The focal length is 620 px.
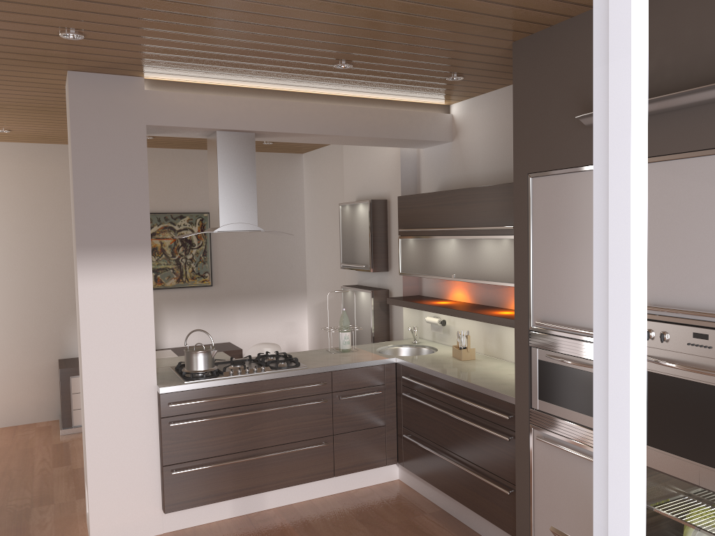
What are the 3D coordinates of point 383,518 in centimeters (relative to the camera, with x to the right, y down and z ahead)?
(16, 156, 385)

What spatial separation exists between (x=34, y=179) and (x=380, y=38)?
14.4 ft

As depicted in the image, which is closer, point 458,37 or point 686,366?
point 686,366

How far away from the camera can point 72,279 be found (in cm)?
611

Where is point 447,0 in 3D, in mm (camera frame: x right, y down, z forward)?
(361, -1069, 2472)

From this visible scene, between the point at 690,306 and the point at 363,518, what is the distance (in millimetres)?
2432

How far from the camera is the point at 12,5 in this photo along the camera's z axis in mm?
2422

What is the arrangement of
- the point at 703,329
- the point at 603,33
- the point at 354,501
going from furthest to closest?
the point at 354,501 > the point at 703,329 > the point at 603,33

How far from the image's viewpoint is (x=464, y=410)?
11.9 ft

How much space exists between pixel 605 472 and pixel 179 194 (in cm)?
641

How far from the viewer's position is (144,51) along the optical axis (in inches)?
121

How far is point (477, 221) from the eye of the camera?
3.82 meters

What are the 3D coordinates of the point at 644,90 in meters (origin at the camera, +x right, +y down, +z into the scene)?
(0.24, -0.15, 0.51)

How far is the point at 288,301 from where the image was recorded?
7140 millimetres

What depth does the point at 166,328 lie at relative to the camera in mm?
6541

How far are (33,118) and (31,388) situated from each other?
272cm

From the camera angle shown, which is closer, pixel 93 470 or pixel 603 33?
pixel 603 33

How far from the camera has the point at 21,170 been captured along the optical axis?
19.3ft

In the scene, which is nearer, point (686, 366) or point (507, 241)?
point (686, 366)

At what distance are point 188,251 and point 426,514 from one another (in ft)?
12.8

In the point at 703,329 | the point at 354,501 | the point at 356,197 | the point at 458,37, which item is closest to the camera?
the point at 703,329

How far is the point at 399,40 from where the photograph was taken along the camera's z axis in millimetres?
2972

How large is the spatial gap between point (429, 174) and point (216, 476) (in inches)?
105
